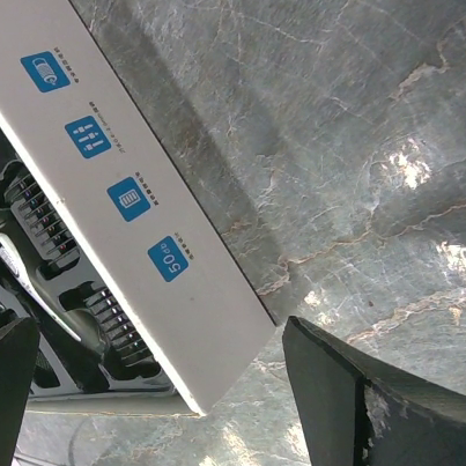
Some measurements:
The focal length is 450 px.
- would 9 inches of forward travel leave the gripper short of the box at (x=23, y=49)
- No
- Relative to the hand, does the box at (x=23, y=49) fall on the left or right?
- Left
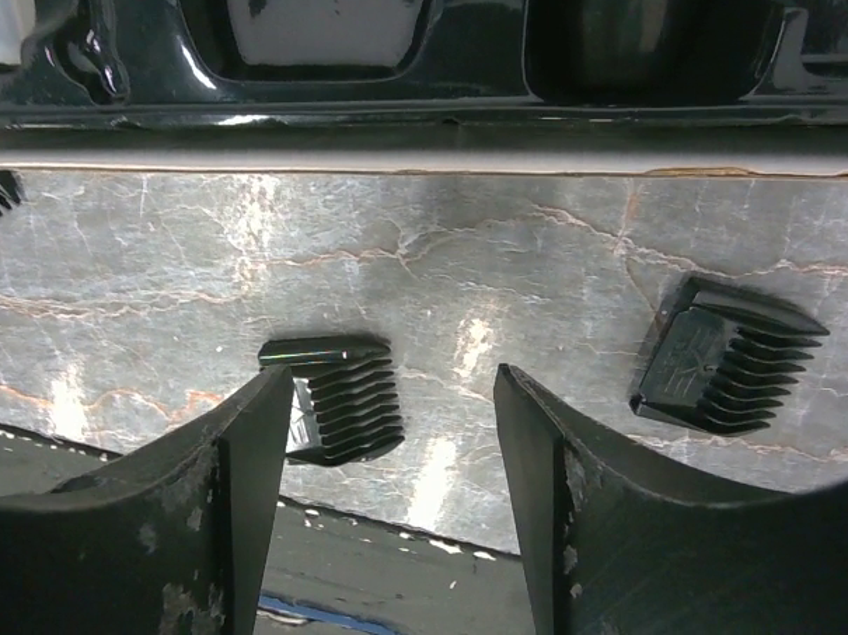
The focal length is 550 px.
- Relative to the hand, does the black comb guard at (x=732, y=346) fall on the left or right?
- Right
